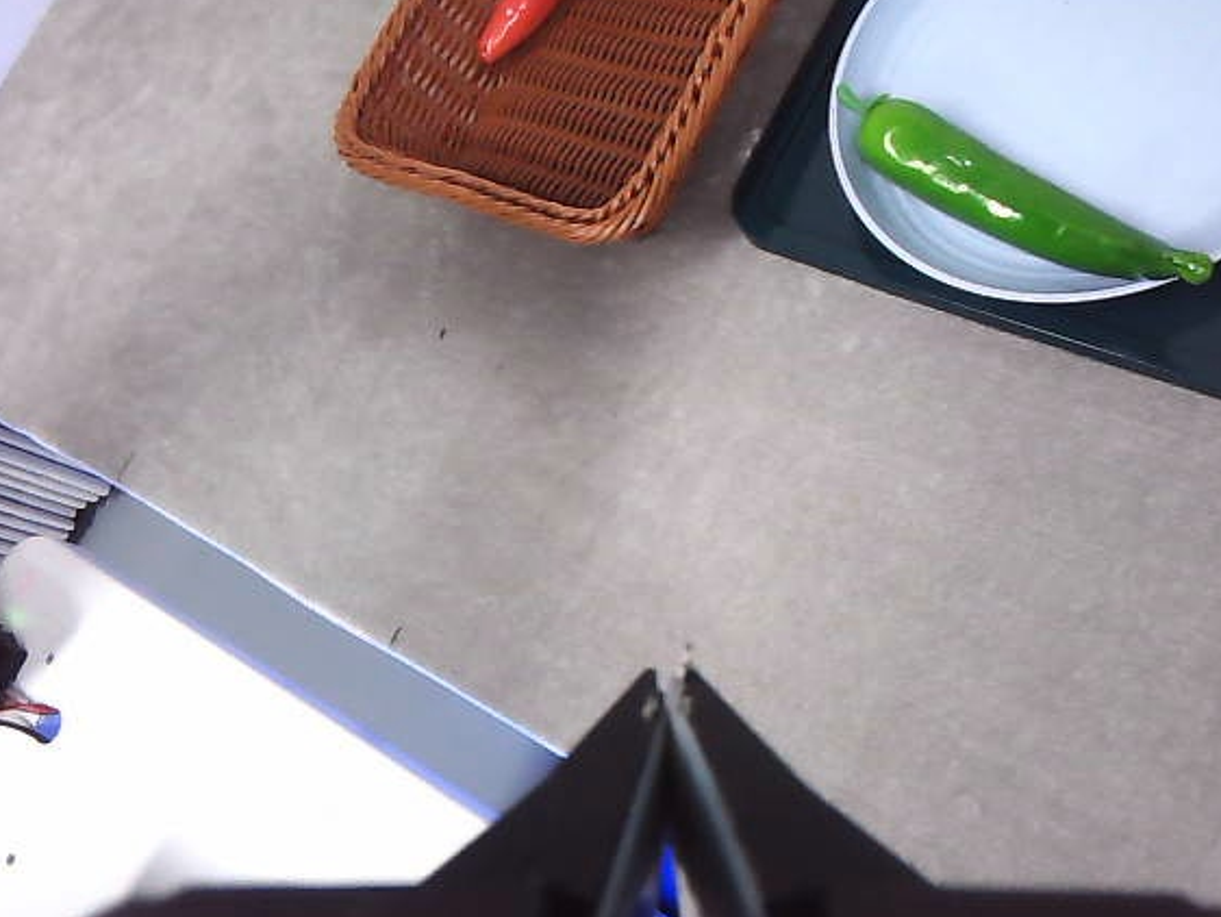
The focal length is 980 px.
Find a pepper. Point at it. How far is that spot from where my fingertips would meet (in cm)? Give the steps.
Where the fingertips would meet: pixel (676, 740), depth ~ 12.3 cm
Pepper: pixel (1015, 187), depth ~ 38.9 cm
Forward = object depth - fingertip depth = 38.9 - 12.3 = 26.6 cm
Right of the fingertips ~ 13.6 cm
Down from the fingertips ~ -15.5 cm
Distance = sqrt(forward**2 + right**2 + down**2) = sqrt(26.6**2 + 13.6**2 + (-15.5)**2) = 33.7 cm
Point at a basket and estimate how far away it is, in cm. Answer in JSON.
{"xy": [589, 118], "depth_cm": 49.2}
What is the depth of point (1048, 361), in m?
0.393
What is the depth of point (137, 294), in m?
0.596
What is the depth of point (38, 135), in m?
0.683
